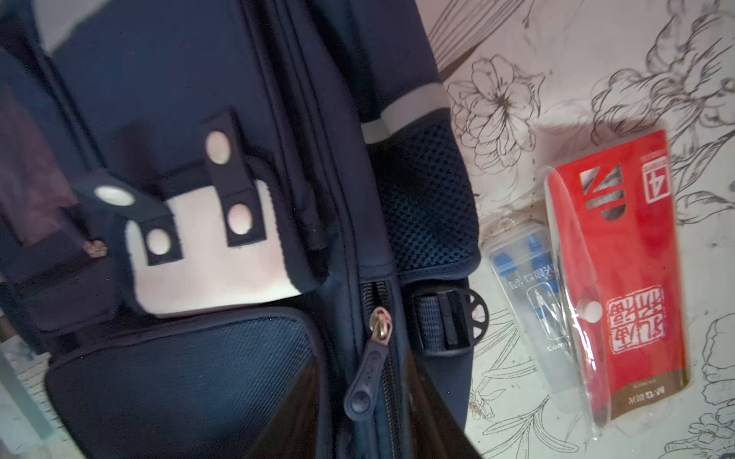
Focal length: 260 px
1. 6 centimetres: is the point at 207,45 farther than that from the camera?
yep
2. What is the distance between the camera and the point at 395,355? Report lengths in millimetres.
Its depth is about 122 millimetres.
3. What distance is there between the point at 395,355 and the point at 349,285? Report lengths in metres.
Estimated: 0.038 metres.
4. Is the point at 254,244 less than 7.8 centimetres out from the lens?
nope
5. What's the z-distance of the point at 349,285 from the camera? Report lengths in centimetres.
Maybe 12.2 centimetres.
